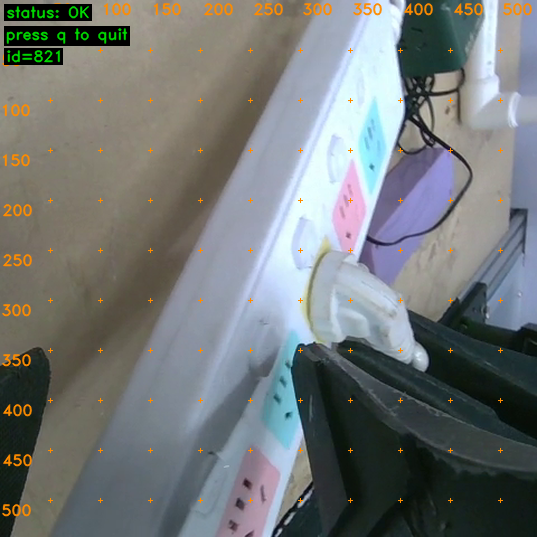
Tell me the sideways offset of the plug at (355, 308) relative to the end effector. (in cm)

Right by 6.3 cm

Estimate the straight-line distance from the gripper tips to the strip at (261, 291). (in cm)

Approx. 3.1 cm

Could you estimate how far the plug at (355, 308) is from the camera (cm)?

Approx. 17.5 cm

